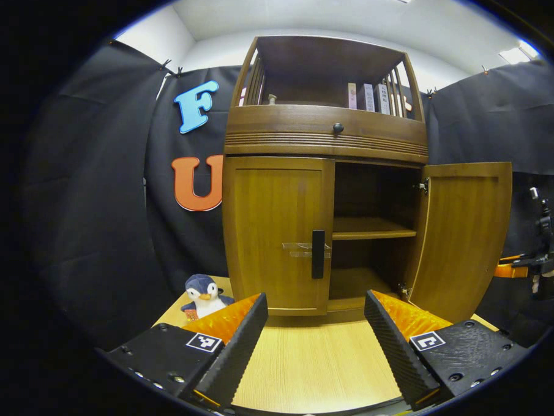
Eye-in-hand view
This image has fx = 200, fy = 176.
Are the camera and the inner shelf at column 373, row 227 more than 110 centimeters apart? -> nope
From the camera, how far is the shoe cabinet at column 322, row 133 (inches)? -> 16.8 inches
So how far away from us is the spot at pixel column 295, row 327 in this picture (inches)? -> 20.7 inches
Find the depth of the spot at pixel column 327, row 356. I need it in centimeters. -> 36.6 centimeters
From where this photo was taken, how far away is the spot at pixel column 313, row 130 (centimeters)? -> 42.7 centimeters
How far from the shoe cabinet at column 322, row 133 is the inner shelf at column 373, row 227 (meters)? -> 0.332 meters
